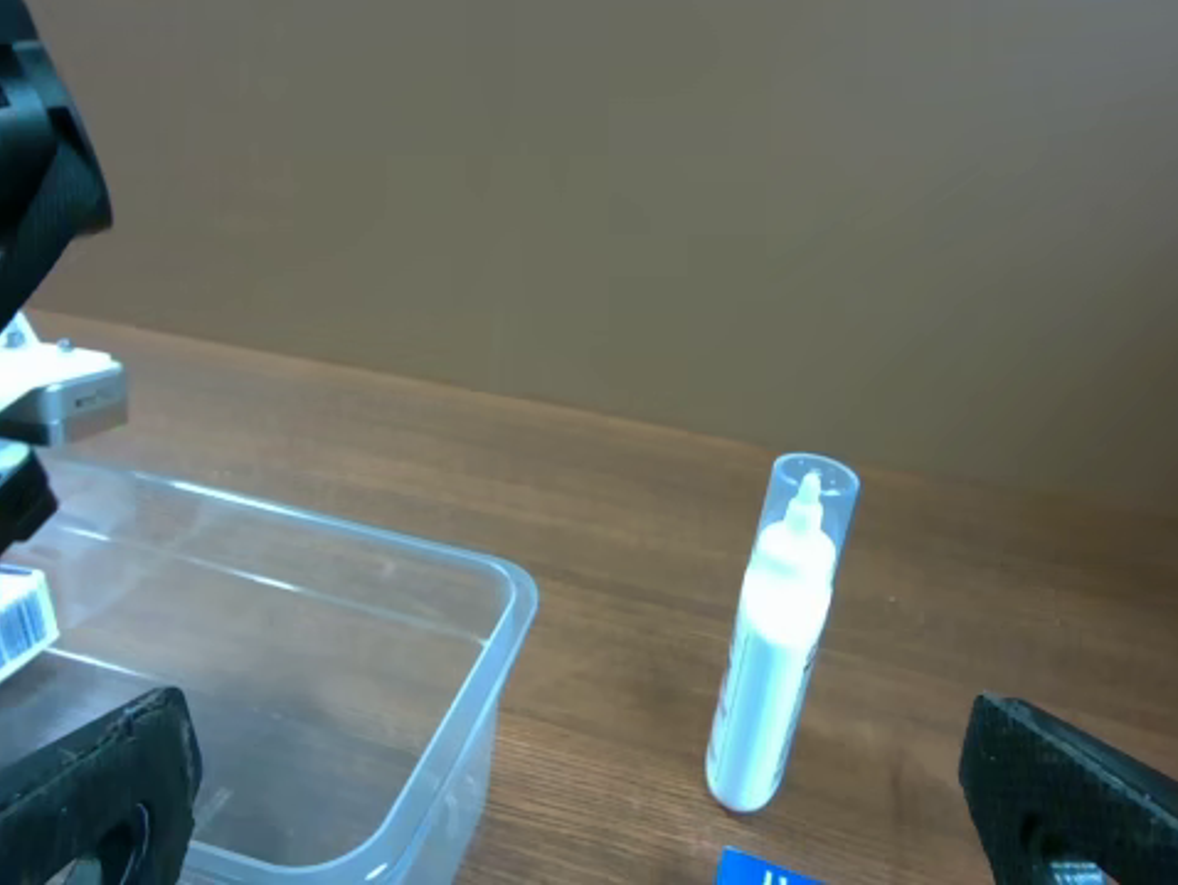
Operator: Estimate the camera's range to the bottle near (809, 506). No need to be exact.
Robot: That's 27 cm.
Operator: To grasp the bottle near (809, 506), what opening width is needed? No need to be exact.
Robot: Around 3 cm, I'd say.
